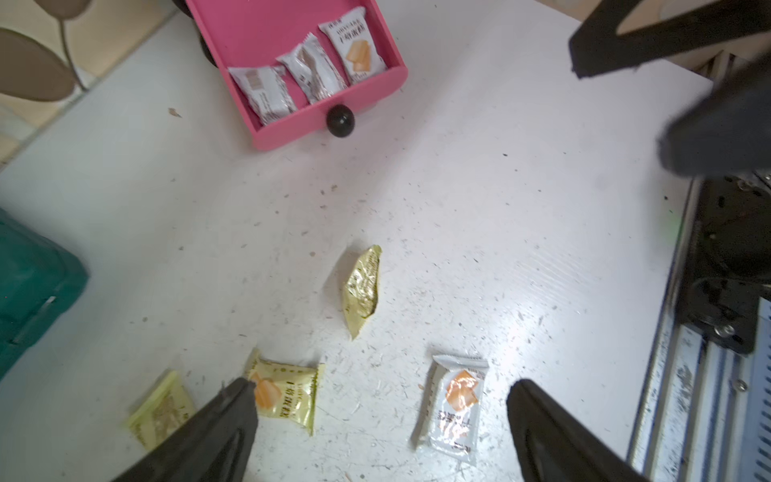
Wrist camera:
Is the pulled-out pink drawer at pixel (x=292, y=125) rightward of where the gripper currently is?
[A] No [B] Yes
[A]

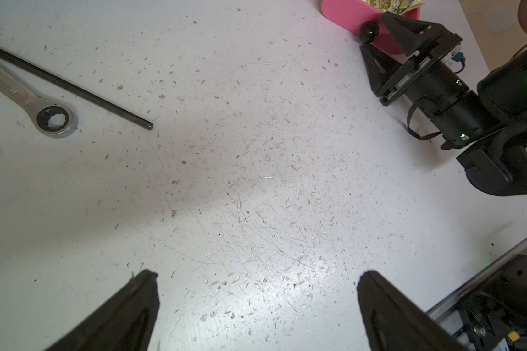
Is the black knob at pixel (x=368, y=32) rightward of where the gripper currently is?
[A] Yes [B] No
[A]

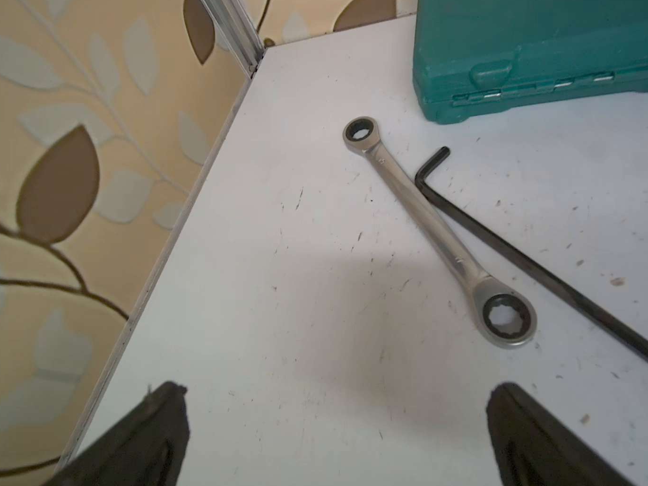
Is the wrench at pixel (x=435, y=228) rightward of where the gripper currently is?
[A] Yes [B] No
[A]

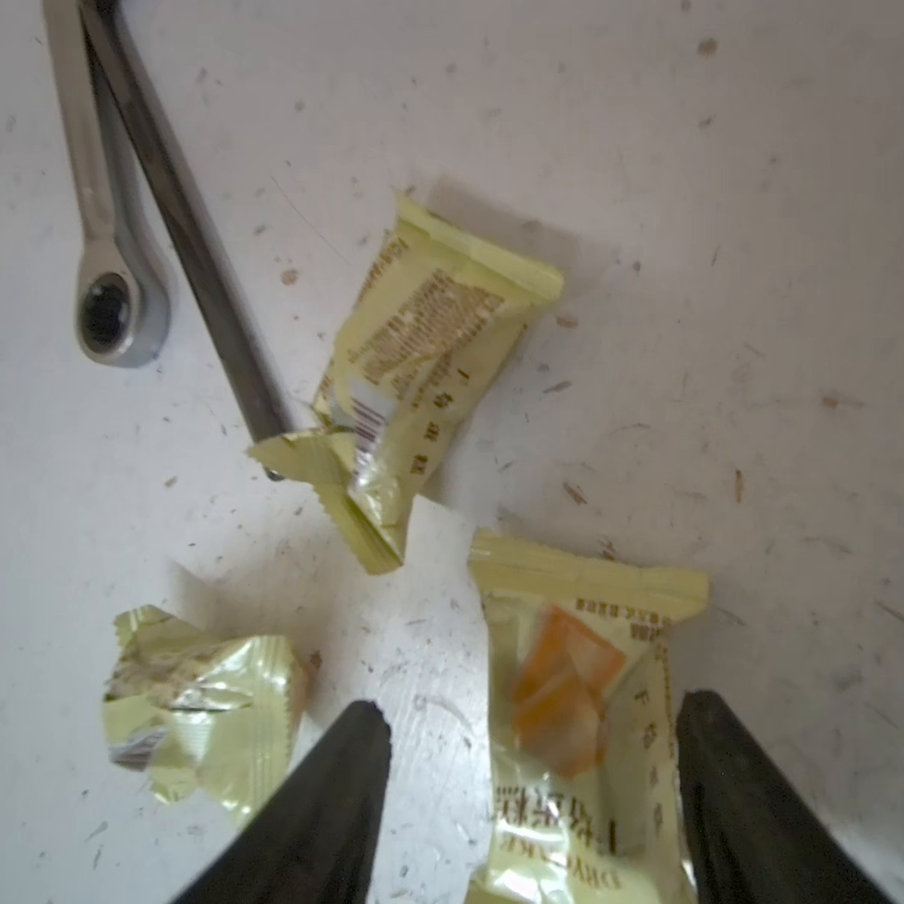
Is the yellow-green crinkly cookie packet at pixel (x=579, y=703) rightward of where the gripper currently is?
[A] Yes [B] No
[A]

